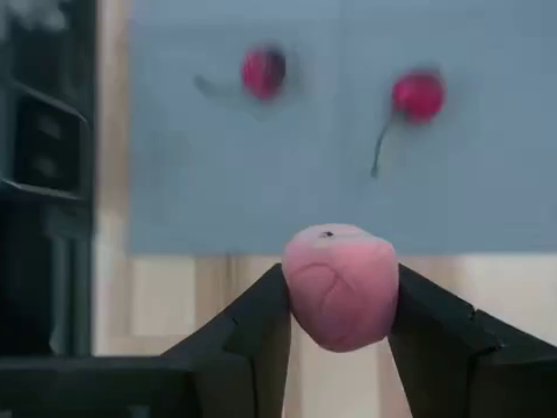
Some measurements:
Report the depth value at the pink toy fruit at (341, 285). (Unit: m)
About 0.086 m
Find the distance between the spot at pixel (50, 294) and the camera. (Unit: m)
About 0.200 m
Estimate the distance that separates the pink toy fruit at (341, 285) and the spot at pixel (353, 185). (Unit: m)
About 0.098 m
